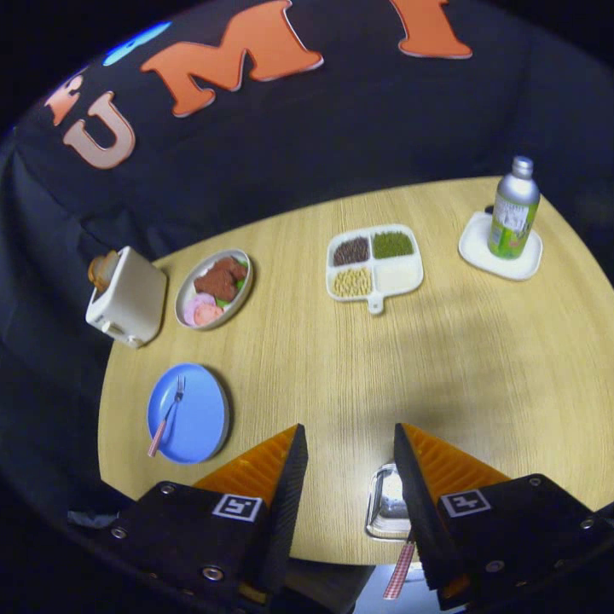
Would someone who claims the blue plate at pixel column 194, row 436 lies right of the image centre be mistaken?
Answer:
yes
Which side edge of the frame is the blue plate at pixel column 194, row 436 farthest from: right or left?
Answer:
right
